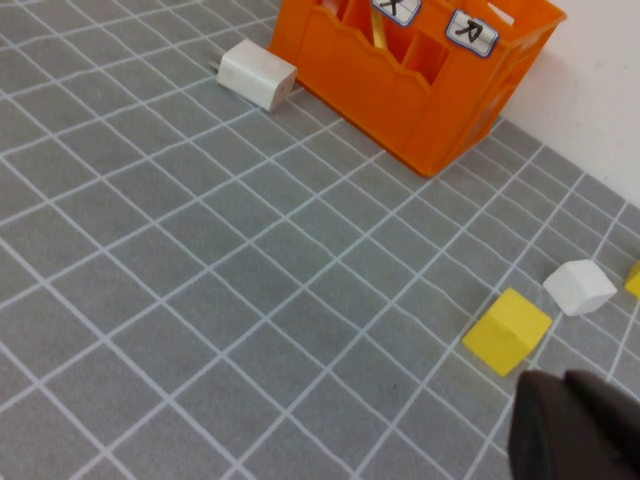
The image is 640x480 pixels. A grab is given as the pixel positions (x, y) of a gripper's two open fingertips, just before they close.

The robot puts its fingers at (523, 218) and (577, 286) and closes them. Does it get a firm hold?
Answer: No

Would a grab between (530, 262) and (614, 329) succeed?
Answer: Yes

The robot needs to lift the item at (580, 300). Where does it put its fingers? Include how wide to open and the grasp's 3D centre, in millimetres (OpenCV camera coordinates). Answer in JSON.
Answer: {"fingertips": [[542, 257], [608, 333]], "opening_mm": 76, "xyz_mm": [201, 32, 479]}

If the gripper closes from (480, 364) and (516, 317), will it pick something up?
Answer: Yes

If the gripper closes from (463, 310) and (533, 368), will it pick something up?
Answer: Yes

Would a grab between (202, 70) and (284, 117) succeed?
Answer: Yes

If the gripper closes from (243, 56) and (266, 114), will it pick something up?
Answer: Yes

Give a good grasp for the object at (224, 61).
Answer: [[211, 61], [295, 110]]

